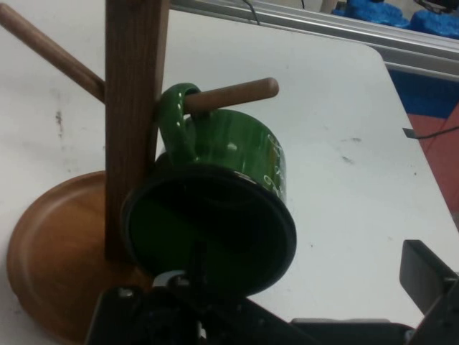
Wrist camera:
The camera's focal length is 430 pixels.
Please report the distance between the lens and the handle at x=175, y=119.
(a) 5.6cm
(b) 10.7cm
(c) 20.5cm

c

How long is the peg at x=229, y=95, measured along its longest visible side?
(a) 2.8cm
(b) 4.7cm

b

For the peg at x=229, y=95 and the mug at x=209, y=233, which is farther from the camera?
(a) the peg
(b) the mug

b

